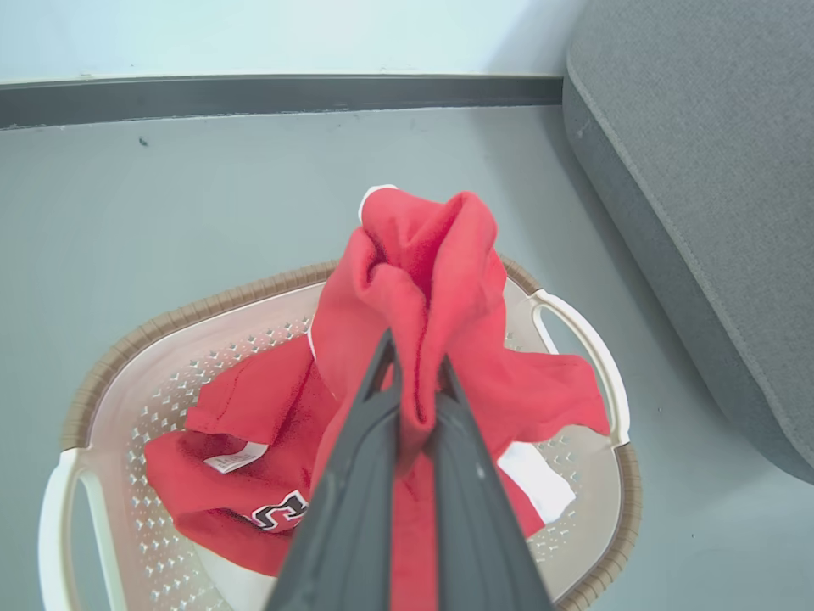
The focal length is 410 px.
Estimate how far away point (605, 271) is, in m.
0.522
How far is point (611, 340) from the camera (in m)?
0.492
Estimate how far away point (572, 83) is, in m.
0.477
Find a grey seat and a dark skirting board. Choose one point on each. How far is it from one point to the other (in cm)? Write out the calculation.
Grey seat: at (780, 213), depth ≈ 31.6 cm
Dark skirting board: at (203, 98), depth ≈ 46.0 cm
Offset across the image ≈ 55.8 cm
Depth offset = 46.0 − 31.6 = 14.4 cm
Distance = √(offset across the image² + depth offset²) = √(55.8² + 14.4²) = 57.6 cm
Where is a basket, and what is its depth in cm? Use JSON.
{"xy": [118, 400], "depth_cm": 22.5}
